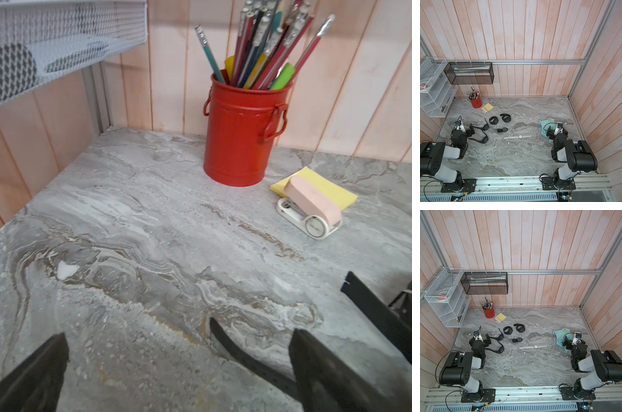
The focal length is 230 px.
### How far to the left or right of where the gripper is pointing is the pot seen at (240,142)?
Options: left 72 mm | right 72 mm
right 72 mm

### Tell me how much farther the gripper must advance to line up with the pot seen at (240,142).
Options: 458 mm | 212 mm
212 mm

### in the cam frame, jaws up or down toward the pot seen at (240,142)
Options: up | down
up

